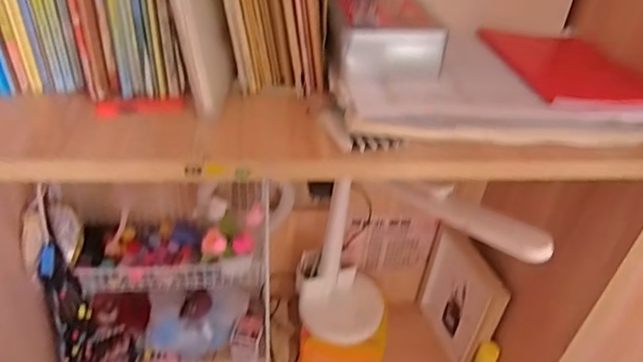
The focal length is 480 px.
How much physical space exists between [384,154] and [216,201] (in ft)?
1.21

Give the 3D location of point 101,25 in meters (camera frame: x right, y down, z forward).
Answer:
(-0.175, -0.124, 0.390)

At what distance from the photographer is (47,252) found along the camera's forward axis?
0.66 metres

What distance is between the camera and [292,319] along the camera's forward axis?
847 millimetres

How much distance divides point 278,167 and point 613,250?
37.9cm

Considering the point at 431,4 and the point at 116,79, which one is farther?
the point at 431,4

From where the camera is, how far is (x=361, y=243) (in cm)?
83.6

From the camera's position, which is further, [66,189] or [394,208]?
[394,208]

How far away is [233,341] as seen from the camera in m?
0.77

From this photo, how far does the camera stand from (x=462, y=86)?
0.42m

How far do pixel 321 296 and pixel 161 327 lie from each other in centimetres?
25.1

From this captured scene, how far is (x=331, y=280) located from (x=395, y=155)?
0.44 m

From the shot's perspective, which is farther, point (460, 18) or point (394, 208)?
point (394, 208)

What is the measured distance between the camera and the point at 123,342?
2.598 ft

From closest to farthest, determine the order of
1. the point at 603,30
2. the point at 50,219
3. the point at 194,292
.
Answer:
the point at 603,30
the point at 50,219
the point at 194,292

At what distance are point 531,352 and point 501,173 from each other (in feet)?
1.47

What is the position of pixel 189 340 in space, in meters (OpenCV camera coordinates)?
(-0.199, 0.239, 0.734)

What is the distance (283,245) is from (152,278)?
0.705 feet

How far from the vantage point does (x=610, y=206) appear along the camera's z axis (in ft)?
1.68

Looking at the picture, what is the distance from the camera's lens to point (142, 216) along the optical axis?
2.405 ft

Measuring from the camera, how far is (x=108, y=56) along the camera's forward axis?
1.330 feet

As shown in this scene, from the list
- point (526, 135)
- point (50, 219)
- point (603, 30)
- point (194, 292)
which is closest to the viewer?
point (526, 135)

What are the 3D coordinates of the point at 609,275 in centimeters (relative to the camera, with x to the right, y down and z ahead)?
(31.2, 10.3, 51.8)
